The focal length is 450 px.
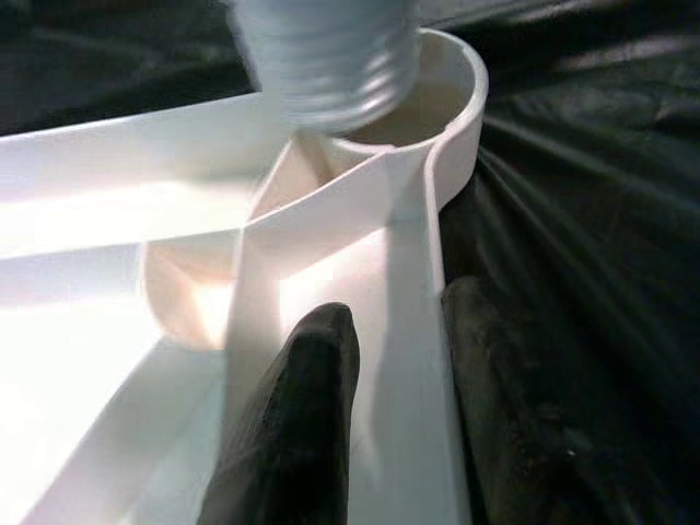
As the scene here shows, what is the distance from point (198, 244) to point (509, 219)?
0.413 feet

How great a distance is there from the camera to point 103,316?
0.571 ft

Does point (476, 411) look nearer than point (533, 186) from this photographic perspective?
Yes

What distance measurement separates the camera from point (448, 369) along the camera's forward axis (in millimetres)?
88

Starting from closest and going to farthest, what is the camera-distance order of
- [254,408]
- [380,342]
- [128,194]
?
[254,408], [380,342], [128,194]

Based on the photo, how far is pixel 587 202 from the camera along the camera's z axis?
0.600 feet

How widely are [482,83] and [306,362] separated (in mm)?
146

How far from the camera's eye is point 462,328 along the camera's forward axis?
0.080 m

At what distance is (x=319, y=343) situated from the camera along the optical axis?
0.243ft

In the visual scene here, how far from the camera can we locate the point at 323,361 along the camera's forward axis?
0.231 feet

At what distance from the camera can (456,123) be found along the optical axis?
156 mm

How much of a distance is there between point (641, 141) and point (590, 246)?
5.7cm

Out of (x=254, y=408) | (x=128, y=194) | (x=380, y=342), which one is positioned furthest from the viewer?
(x=128, y=194)

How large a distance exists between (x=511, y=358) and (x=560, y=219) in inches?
5.35

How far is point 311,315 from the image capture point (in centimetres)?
8.9

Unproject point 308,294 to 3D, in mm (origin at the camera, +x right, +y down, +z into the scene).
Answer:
(-17, 11, 160)

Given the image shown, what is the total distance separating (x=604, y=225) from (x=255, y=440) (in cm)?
16.6

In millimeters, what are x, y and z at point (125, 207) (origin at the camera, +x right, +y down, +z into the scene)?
(-105, -26, 202)

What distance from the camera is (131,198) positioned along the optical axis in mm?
203

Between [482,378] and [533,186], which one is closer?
[482,378]

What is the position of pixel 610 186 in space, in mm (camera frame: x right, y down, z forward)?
(104, -32, 183)
